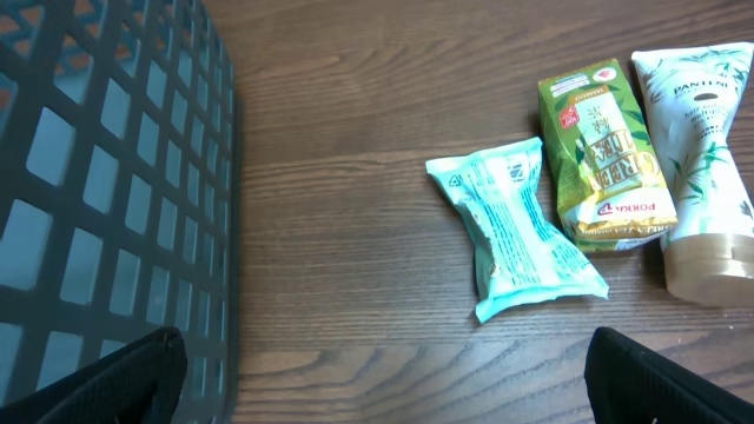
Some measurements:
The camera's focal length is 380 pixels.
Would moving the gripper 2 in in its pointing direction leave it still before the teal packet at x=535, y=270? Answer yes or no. yes
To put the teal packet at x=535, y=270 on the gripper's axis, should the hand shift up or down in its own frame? down
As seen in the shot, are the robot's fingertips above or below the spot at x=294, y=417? above
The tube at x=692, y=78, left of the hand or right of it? right
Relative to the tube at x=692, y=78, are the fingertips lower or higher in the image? lower
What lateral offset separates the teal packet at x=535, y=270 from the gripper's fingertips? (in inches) 3.9 in right
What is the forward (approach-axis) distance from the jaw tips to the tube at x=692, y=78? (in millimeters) 217 mm
